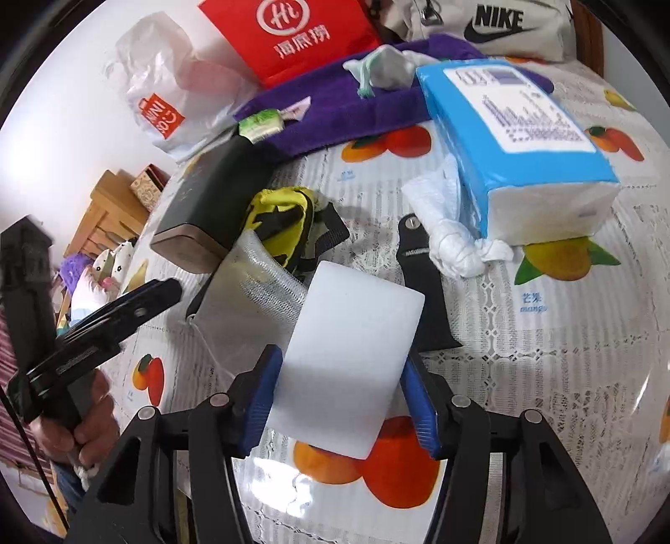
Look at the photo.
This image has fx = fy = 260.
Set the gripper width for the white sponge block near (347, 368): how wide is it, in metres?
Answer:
0.049 m
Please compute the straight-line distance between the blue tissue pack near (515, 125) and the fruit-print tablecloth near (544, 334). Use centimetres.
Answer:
11.2 cm
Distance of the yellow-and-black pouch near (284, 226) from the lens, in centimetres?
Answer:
18.1 cm
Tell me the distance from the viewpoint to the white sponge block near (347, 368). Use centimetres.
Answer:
10.2 cm
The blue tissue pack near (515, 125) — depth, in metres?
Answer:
0.094 m
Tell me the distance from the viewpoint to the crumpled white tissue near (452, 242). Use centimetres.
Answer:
12.4 cm
